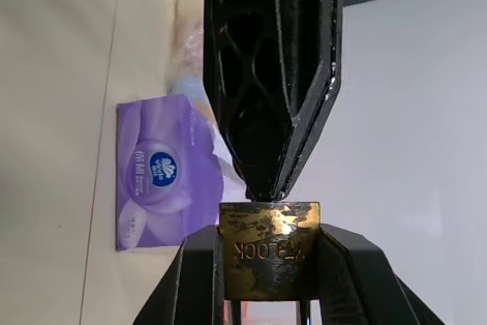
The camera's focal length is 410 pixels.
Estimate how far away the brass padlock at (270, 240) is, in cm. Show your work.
True span ≈ 2.3 cm
Edge pixels: (270, 203), (270, 300)
Span in the image = 300 − 203 = 97 px
Depth = focal length × true span / span in the image = 410 × 2.3 / 97 = 9.7 cm
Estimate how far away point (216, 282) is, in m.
0.07
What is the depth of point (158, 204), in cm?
32.1
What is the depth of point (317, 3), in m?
0.08
